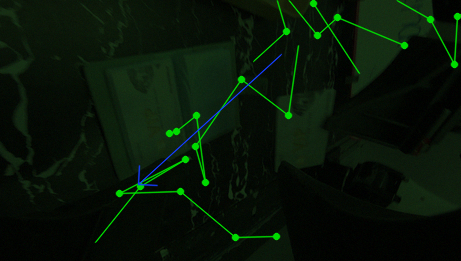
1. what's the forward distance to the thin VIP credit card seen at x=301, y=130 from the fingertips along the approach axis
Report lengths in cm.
6.1 cm
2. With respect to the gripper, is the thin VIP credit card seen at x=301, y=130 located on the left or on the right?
right
